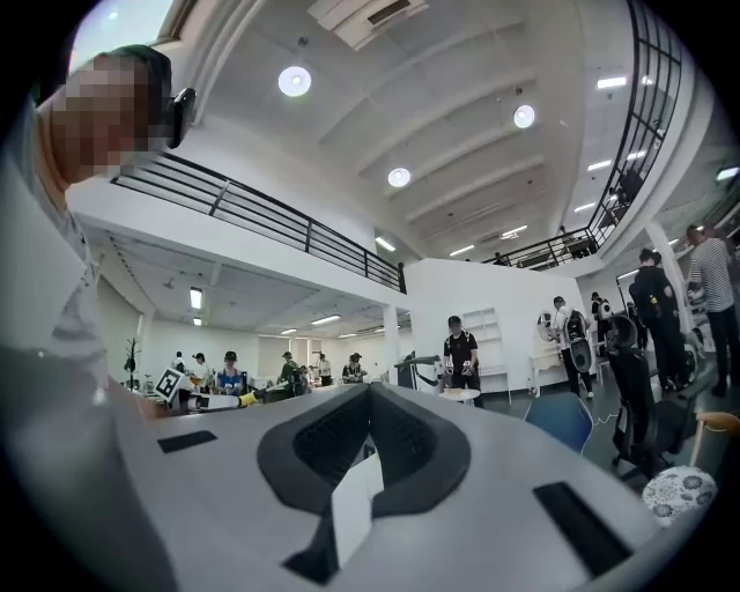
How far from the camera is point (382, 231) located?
540.1 centimetres

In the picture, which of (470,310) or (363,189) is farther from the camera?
(363,189)

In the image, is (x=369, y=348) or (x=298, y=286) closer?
(x=298, y=286)

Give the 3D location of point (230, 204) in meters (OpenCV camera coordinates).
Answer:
(-2.079, -1.372, 1.974)

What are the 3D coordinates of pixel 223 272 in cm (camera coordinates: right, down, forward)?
(-242.8, -40.7, 234.4)

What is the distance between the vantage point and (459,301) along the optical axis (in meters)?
3.836

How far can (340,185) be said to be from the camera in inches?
159.03

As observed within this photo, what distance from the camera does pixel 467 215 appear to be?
20.413ft

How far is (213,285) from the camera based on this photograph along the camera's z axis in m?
2.246

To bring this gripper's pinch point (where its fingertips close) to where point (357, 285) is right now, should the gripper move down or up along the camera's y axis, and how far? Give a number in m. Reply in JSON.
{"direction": "up", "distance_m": 0.286}

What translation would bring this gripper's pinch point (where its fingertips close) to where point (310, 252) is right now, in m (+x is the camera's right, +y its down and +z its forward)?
(-1.110, -0.863, 2.919)

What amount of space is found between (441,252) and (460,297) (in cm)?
534.7

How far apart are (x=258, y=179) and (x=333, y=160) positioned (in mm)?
2548

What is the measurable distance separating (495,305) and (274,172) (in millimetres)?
5286

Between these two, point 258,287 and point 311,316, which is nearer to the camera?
point 258,287

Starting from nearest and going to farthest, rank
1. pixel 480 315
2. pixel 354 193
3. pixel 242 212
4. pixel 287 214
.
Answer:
pixel 242 212 → pixel 287 214 → pixel 480 315 → pixel 354 193

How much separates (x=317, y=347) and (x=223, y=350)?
385.1 centimetres

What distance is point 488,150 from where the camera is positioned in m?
3.724

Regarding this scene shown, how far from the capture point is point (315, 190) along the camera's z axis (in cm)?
345.7

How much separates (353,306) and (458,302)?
266.2cm

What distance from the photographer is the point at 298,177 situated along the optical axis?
316.5 cm

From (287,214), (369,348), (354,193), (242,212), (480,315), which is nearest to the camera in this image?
(242,212)

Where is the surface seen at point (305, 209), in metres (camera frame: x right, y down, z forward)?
(-1.334, -1.764, 3.189)

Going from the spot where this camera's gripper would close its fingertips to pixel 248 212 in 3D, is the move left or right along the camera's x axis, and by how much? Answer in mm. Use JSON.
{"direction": "left", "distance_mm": 1933}

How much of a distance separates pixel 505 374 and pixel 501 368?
52.9 centimetres

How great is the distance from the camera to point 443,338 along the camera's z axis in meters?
3.928

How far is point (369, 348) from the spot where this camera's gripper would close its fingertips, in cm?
796.1
